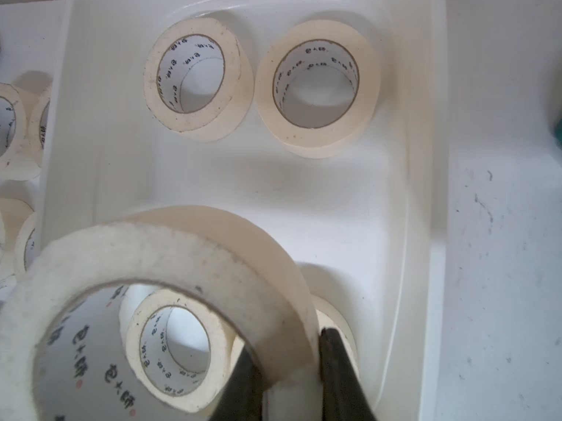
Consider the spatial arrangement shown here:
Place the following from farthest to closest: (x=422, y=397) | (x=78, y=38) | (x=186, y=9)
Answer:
(x=186, y=9) → (x=78, y=38) → (x=422, y=397)

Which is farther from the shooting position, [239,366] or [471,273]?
[471,273]

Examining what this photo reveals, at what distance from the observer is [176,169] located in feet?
0.978

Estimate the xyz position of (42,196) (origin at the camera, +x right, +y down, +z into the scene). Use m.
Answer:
(-0.217, -0.012, 0.230)

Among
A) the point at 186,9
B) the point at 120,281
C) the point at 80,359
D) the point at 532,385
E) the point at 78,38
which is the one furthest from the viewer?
the point at 186,9

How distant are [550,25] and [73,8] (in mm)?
449

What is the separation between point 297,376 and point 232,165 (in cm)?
23.9

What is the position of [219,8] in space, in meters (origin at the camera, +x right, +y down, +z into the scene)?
(-0.072, -0.221, 0.290)

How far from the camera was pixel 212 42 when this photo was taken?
266mm

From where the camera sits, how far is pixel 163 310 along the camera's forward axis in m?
0.276

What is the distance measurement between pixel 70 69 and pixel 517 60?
0.425m

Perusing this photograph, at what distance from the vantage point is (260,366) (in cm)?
7.0

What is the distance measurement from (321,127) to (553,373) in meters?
0.283

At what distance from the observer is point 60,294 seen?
0.076 m

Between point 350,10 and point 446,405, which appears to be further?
point 350,10

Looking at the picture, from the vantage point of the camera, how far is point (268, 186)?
10.70 inches

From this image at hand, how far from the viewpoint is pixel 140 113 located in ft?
1.011

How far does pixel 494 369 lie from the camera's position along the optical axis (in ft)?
0.717

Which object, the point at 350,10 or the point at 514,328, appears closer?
the point at 514,328

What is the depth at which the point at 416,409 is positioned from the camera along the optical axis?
0.157m

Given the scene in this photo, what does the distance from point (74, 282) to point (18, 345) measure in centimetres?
2.8

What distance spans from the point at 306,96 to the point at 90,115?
22.6 centimetres

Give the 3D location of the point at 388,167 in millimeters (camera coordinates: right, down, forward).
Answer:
(107, -40, 245)
